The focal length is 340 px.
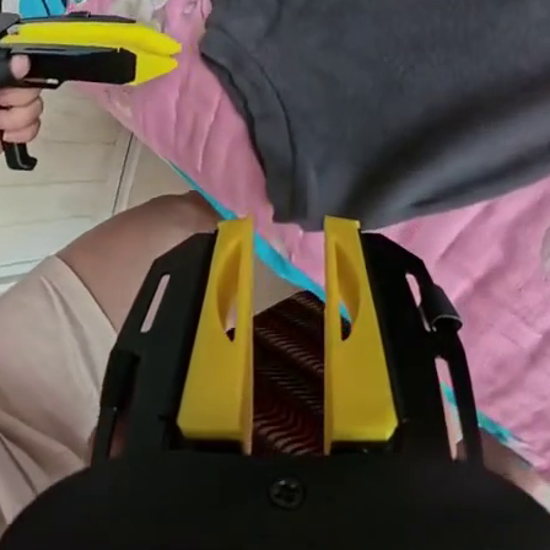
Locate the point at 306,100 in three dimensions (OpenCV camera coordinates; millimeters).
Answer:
(19, -105, 190)

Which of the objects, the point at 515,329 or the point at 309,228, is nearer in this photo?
the point at 515,329

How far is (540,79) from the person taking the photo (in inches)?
4.34

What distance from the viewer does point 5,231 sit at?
1082 mm

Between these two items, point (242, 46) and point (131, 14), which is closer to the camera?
point (242, 46)

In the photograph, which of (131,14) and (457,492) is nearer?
(457,492)

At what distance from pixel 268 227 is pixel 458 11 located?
185 mm

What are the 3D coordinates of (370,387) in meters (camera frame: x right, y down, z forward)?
(0.019, 0.024, 0.069)

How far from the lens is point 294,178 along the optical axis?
204 mm

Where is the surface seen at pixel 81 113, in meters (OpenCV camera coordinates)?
(-0.681, -0.537, 1.001)

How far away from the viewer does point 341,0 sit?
15.5 centimetres

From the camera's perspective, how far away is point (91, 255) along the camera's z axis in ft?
1.086

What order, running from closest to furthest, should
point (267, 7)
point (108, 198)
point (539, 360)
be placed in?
1. point (539, 360)
2. point (267, 7)
3. point (108, 198)

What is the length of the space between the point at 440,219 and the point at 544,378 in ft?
0.351

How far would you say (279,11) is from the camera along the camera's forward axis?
180 mm

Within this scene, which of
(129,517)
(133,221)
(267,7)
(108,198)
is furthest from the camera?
(108,198)

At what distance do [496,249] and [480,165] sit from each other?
1.72 inches

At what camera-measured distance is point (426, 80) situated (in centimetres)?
14.5

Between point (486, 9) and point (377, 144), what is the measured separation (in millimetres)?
93

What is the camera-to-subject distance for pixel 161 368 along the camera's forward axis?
73 mm

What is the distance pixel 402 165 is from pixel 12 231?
1441mm

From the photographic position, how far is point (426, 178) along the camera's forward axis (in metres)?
0.154

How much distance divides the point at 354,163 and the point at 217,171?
0.402 ft
